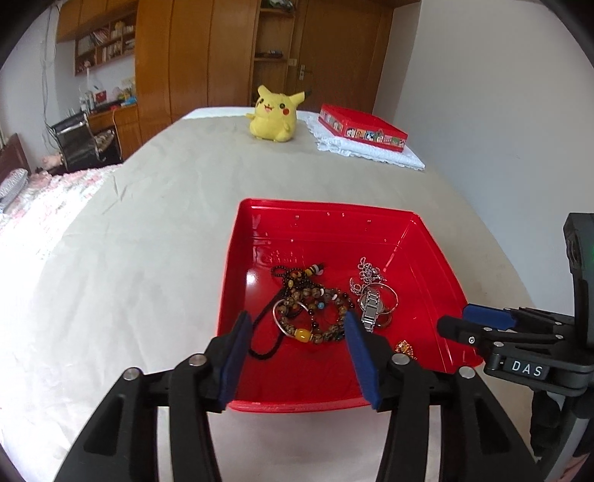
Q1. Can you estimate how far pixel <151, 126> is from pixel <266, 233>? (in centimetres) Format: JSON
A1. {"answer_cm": 225.3}

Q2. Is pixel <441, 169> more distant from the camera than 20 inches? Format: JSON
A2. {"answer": true}

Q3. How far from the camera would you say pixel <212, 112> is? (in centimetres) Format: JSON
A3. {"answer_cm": 87.2}

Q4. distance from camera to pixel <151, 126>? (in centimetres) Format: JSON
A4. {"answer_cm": 173.5}

